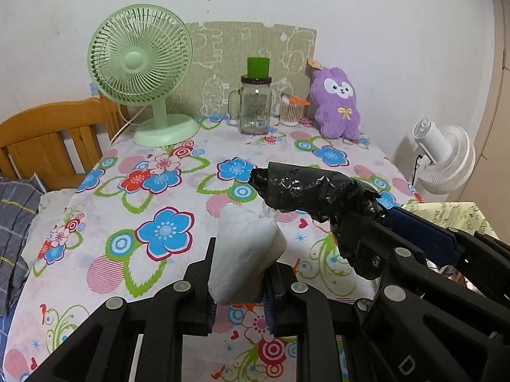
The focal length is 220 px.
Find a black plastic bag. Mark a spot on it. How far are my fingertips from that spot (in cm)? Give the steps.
Where the fingertips would meet: pixel (237, 245), depth ≈ 13.1 cm
Black plastic bag: pixel (326, 194), depth ≈ 10.7 cm
Forward = object depth - fingertip depth = 10.7 - 13.1 = -2.4 cm
Right of the fingertips ≈ 4.5 cm
Down from the fingertips ≈ -3.1 cm
Total distance = sqrt(forward^2 + right^2 + down^2) = sqrt((-2.4)^2 + 4.5^2 + (-3.1)^2) = 6.0 cm
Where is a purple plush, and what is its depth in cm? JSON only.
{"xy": [332, 91], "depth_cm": 50.3}
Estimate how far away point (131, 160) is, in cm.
43.8
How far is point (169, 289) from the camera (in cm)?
7.5
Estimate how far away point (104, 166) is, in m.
0.422
